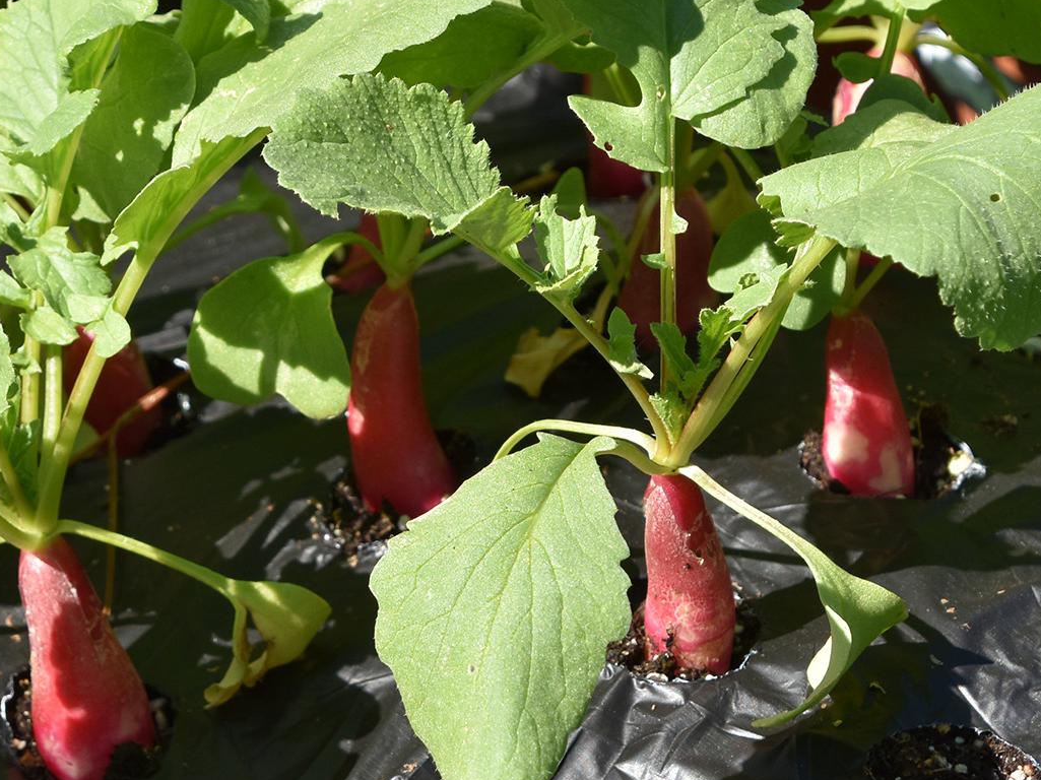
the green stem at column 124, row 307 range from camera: 51.3 centimeters.
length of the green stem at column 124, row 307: 10.0 centimeters.
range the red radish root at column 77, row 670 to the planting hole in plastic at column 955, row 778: 20.2 centimeters.
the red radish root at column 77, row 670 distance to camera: 52.6 centimeters.
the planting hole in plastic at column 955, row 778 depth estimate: 52.4 centimeters.
